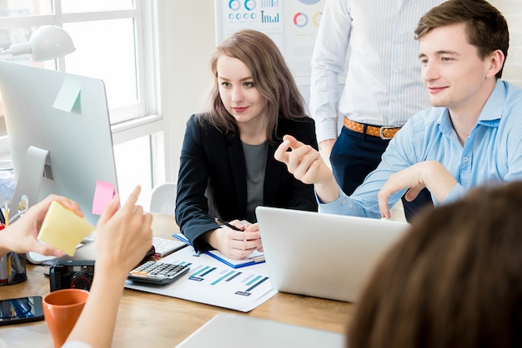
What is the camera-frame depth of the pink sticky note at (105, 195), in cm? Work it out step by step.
Opposite edges: (105, 181), (100, 215)
Physical span across the line of sight ≈ 7.4 cm
Span in pixels = sqrt((105 - 100)^2 + (215 - 181)^2) = 34 px
Focal length ≈ 660 px
Distance = focal length * physical span / span in pixels = 660 * 7.4 / 34 = 143.6 cm
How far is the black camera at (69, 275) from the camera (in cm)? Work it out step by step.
Opposite edges: (49, 275), (93, 275)
Physical span across the line of sight ≈ 9.8 cm
Span in pixels = 93 - 49 = 44 px
Distance = focal length * physical span / span in pixels = 660 * 9.8 / 44 = 147.0 cm
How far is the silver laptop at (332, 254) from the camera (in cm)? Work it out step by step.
Opposite edges: (255, 210), (408, 226)
Physical span across the line of sight ≈ 31.4 cm
Span in pixels = sqrt((408 - 255)^2 + (226 - 210)^2) = 154 px
Distance = focal length * physical span / span in pixels = 660 * 31.4 / 154 = 134.6 cm
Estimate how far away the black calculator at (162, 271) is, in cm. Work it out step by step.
Opposite edges: (127, 279), (189, 268)
Physical span across the line of sight ≈ 14.7 cm
Span in pixels = sqrt((189 - 127)^2 + (279 - 268)^2) = 63 px
Distance = focal length * physical span / span in pixels = 660 * 14.7 / 63 = 154.0 cm
